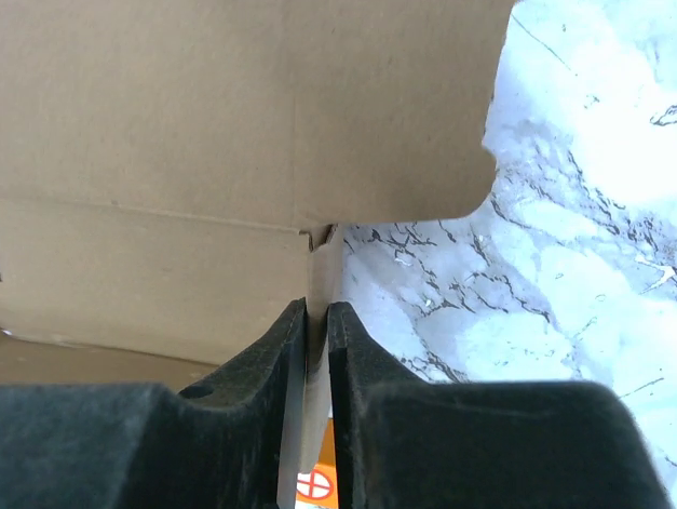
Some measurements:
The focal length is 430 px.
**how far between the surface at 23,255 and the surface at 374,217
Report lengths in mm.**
176 mm

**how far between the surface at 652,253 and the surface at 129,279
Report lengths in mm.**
215 mm

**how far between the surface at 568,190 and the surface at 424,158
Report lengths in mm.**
73 mm

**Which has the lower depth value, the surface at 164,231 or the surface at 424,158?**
the surface at 424,158

